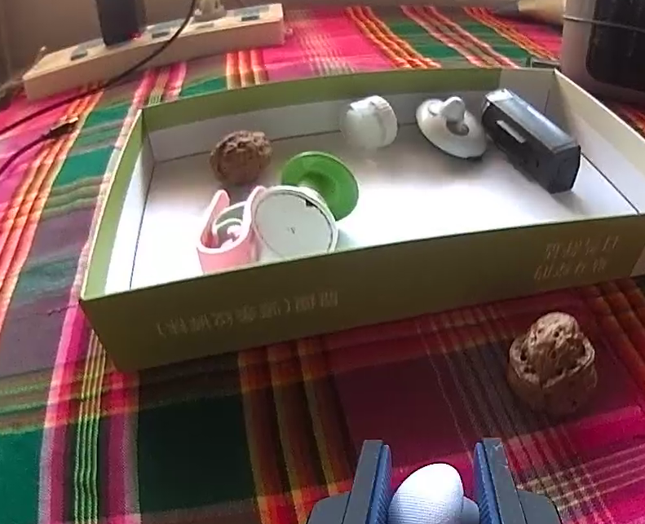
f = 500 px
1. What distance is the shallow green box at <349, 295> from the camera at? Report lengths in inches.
6.3 inches
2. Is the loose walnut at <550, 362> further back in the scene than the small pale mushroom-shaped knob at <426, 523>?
yes
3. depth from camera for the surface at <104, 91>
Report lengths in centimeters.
39.1 centimeters
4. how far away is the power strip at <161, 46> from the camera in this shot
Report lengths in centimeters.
40.2 centimeters
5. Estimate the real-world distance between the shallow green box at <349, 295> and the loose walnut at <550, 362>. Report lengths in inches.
2.6 inches
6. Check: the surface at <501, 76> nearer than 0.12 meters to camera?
no
